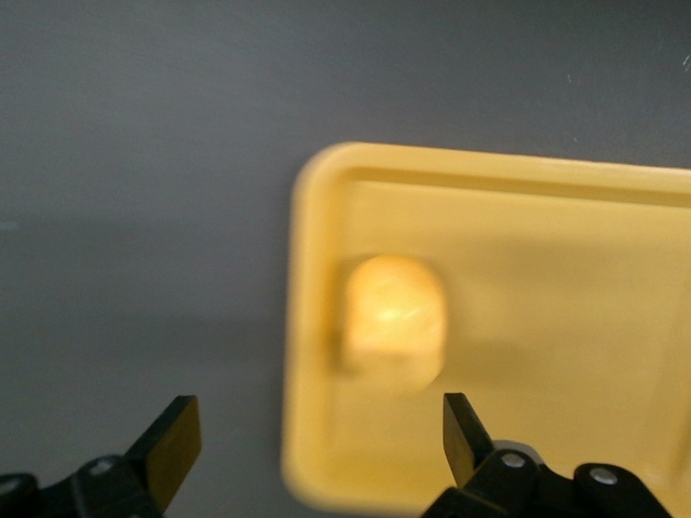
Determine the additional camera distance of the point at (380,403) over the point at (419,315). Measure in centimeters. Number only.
6.6
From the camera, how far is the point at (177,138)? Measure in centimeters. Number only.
28.3
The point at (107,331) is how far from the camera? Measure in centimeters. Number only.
32.1
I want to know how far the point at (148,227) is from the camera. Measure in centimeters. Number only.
29.9
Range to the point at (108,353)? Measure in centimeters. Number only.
32.5
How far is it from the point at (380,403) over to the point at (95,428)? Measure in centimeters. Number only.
23.7
